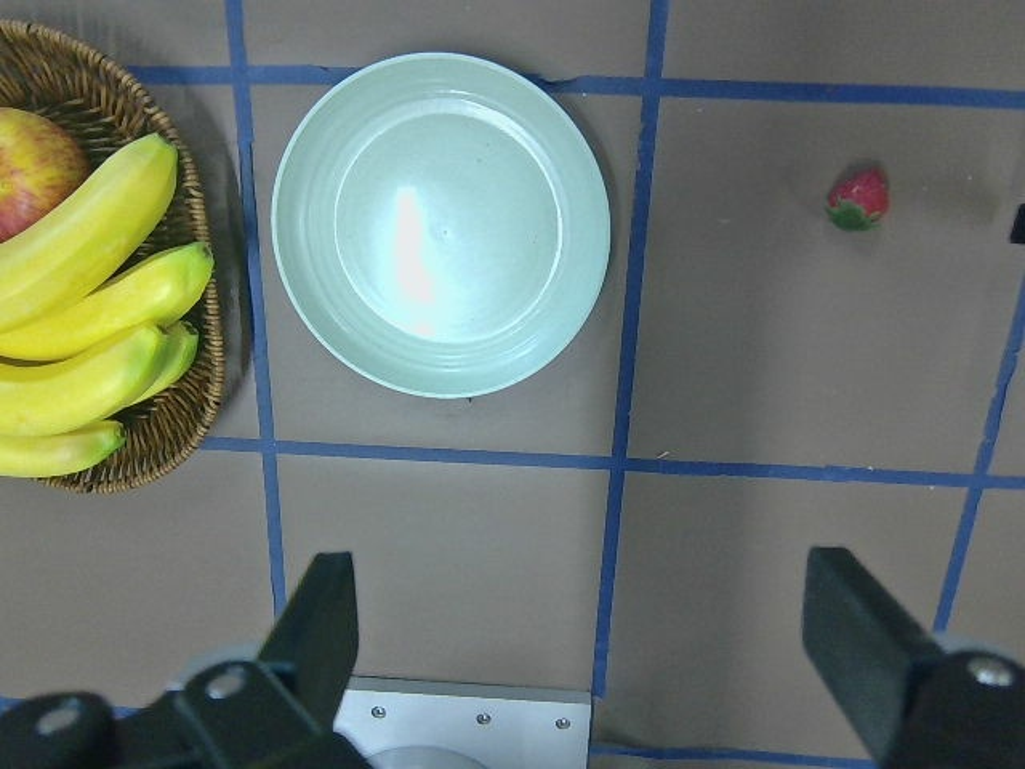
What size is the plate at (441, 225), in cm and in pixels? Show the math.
Physical size ≈ 19.7 cm
Edge pixels: (441, 53), (441, 398)
Size in the image = 398 - 53 = 345 px
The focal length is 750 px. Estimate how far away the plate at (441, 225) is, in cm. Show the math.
Distance = focal length * physical size / size in the image = 750 * 19.7 / 345 = 42.8 cm
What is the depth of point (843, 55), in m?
0.417
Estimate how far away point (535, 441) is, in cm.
50.0
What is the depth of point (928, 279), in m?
0.454
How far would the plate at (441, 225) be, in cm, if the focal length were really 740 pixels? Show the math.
Distance = focal length * physical size / size in the image = 740 * 19.7 / 345 = 42.3 cm
